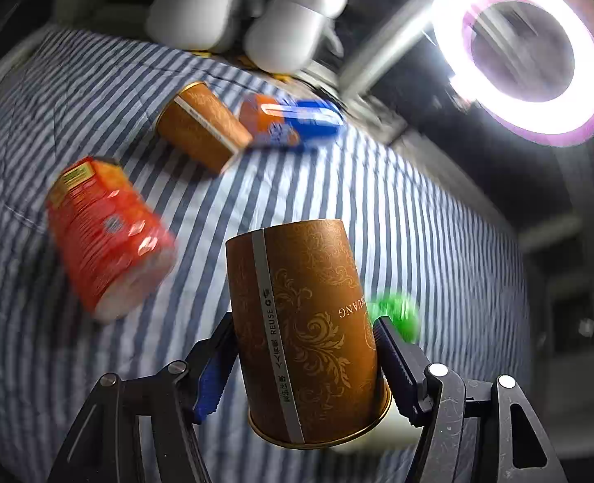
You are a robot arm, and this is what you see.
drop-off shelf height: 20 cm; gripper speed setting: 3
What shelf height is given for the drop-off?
The drop-off shelf height is given as 20 cm.
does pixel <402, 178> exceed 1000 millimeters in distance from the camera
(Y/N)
N
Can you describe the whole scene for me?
A black gripper is holding a brown container with a gold floral pattern and a pale strip down its side. Behind it, a red can, a smaller brown container and a blue and orange item lie on a striped cloth, with something green partly hidden behind the gripper. A bright ring of light shines at the top right.
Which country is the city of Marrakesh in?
Marrakesh is in Morocco.
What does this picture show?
It shows a robot-style gripper holding a brown patterned container above a striped cloth with several other items lying on it.
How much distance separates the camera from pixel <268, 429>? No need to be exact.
In this image, the depth of pixel <268, 429> is roughly 82 millimeters.
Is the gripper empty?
No, it's holding something.
